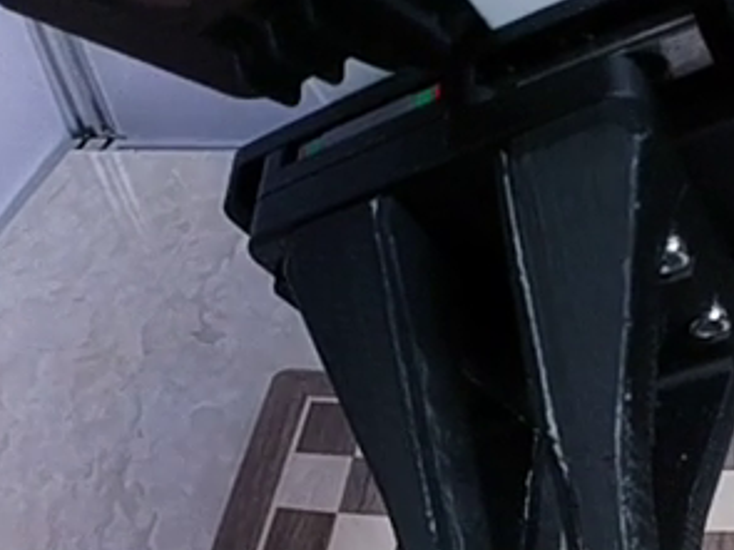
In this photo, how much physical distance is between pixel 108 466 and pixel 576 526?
410 millimetres

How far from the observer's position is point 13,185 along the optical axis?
718mm

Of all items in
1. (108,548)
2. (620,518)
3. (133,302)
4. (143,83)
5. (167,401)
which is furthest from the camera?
(143,83)

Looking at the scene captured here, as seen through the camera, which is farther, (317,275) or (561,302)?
(317,275)

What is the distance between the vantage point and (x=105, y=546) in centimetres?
42.8

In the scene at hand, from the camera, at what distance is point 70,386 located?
520 mm

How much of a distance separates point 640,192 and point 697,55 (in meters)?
0.03

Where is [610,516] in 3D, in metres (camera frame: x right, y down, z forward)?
(0.028, 0.029, 0.099)

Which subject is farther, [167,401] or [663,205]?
[167,401]

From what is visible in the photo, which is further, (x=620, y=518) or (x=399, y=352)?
(x=399, y=352)

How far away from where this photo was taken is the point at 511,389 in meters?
0.13

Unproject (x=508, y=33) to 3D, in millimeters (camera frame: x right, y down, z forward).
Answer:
(21, -37, 131)

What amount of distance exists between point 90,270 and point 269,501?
0.27 metres

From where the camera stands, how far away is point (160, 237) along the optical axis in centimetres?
60.8

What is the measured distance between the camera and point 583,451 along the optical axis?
0.337 ft

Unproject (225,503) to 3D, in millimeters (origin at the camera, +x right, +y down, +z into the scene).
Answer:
(-74, 115, 433)

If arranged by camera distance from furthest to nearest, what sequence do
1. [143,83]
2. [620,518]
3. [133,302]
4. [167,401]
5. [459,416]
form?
[143,83] → [133,302] → [167,401] → [459,416] → [620,518]

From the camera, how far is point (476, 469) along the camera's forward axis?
117mm

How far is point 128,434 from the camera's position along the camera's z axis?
1.582ft

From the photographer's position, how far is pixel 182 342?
52.7 centimetres

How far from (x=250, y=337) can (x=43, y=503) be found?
15.5 cm

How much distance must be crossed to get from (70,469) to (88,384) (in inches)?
2.47

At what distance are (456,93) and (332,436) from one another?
1.005ft
